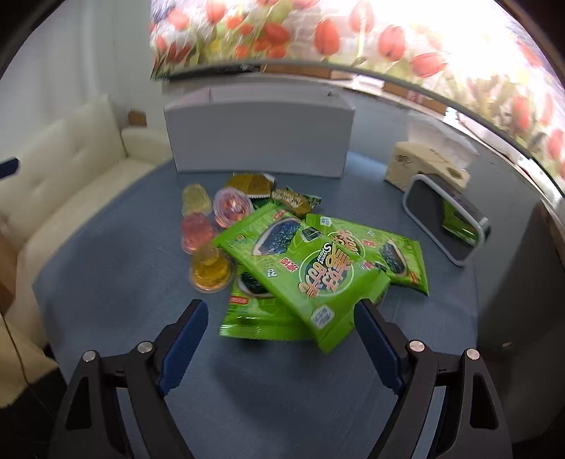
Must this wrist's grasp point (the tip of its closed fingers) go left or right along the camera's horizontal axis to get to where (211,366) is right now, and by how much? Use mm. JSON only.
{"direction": "left", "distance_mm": 55}

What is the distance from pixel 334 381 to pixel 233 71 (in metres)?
0.760

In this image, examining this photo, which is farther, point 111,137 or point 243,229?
point 111,137

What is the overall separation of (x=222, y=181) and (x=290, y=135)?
0.408 feet

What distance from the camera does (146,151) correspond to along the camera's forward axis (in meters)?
0.880

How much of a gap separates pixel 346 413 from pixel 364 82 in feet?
2.836

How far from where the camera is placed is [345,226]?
230 millimetres

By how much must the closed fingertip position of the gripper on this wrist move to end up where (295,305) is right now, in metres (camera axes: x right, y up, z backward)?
(0.010, -0.007, -0.018)

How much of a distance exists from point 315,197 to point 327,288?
0.138 meters

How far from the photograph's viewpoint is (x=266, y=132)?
11.22 inches

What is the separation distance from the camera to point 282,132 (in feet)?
0.931

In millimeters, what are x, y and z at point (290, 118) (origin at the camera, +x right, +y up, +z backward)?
(17, 175, -266)

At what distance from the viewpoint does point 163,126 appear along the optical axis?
33.09 inches

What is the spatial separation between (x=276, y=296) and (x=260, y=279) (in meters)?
0.019

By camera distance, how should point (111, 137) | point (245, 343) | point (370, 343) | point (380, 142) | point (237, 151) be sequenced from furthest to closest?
point (111, 137) > point (380, 142) > point (237, 151) > point (245, 343) > point (370, 343)

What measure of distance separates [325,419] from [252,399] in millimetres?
58

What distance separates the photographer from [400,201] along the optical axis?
0.305 metres

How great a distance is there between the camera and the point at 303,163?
0.321 m

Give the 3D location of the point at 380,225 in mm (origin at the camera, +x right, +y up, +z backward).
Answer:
(134, 24, -264)

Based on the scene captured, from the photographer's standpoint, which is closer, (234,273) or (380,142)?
(234,273)

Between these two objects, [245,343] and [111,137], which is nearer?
[245,343]

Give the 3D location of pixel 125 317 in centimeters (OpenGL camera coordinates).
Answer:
(-15.4, -7.4, -16.8)

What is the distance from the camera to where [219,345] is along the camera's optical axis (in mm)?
162

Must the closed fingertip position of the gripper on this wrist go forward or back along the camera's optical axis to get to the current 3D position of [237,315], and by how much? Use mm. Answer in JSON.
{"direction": "forward", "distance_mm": 36}

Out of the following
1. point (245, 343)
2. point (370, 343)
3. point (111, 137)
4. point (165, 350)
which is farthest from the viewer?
point (111, 137)

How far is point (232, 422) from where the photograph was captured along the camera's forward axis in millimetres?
120

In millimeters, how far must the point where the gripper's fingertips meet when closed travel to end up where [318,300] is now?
33
